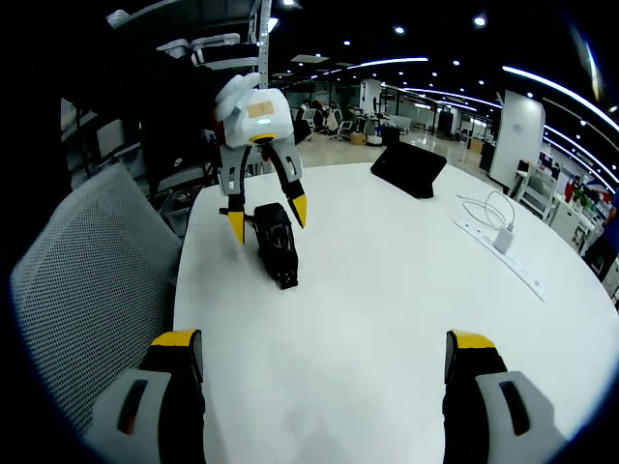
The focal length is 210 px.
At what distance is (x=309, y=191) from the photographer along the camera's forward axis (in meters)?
0.51

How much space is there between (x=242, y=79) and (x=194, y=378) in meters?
0.23

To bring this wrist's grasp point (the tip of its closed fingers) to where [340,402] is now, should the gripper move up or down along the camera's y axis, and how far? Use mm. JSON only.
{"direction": "down", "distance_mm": 97}

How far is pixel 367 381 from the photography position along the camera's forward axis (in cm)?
16.7

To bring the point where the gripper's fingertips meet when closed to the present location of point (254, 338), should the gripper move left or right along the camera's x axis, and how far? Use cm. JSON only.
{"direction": "left", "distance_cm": 7.5}

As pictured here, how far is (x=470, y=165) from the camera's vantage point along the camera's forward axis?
4030 mm

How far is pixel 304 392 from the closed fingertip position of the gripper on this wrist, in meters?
0.10

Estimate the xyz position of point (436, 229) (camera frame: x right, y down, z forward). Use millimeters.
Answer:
(256, -17, 392)

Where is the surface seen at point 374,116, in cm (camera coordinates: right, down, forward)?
(140.7, -299.3, 431.7)

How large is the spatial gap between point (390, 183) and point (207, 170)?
897 millimetres

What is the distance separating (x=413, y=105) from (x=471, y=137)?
199.6 cm

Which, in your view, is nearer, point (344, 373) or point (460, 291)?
point (344, 373)

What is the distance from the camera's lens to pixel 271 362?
184mm

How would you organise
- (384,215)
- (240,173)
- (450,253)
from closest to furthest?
1. (240,173)
2. (450,253)
3. (384,215)

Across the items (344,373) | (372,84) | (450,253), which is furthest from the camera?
(372,84)

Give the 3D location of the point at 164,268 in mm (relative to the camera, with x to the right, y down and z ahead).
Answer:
(-258, 52, 274)

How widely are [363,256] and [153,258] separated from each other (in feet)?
1.13

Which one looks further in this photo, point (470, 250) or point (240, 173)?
point (470, 250)

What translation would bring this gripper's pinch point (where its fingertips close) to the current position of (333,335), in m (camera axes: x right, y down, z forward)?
(0.013, 0.049, 0.087)

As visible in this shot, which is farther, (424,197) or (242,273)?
(424,197)

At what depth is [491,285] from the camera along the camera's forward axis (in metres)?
0.26

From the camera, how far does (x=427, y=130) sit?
197.33 inches

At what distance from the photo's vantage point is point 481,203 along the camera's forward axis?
53.3 cm

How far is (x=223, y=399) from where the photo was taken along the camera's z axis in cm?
14.0

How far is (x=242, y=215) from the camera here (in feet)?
0.89

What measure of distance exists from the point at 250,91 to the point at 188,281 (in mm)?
273

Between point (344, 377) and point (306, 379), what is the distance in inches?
1.53
